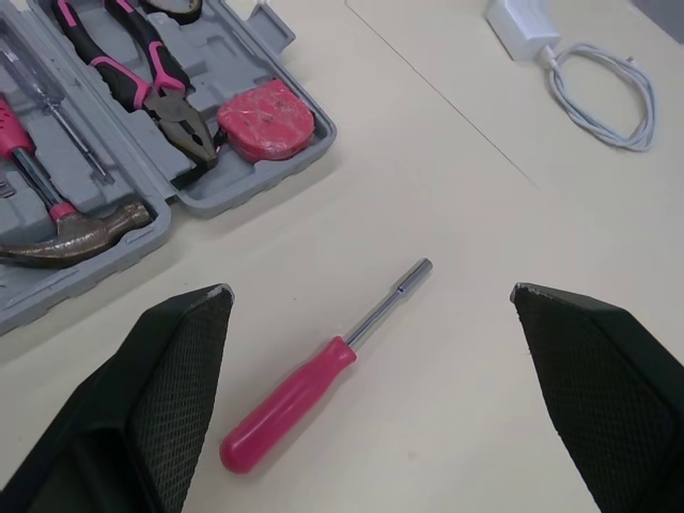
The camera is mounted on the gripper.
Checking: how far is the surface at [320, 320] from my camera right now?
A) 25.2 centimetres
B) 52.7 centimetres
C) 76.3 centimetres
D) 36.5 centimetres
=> A)
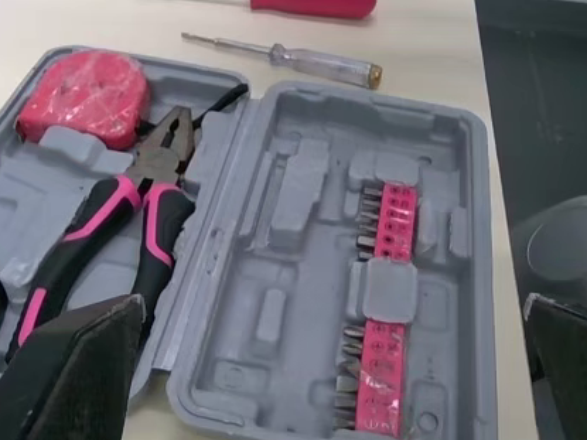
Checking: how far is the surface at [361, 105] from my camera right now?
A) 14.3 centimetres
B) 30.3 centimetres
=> B)
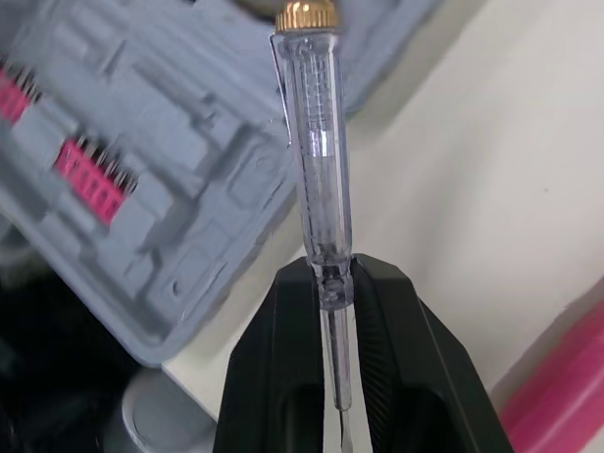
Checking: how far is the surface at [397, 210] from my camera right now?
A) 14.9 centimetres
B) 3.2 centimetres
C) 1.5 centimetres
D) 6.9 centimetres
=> A)
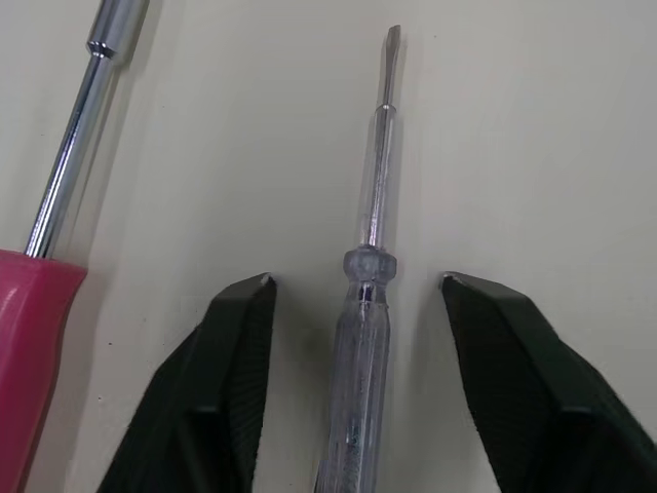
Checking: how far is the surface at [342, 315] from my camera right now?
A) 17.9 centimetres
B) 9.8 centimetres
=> B)
